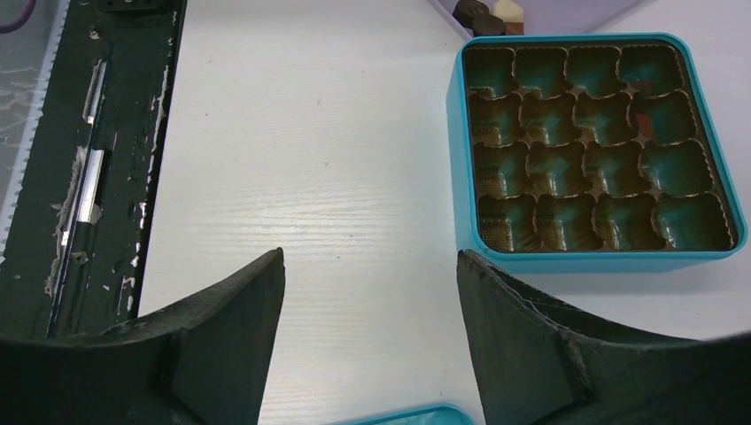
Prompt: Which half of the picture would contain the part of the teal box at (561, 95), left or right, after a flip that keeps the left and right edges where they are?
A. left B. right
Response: B. right

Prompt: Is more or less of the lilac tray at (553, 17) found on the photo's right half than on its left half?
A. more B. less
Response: A. more

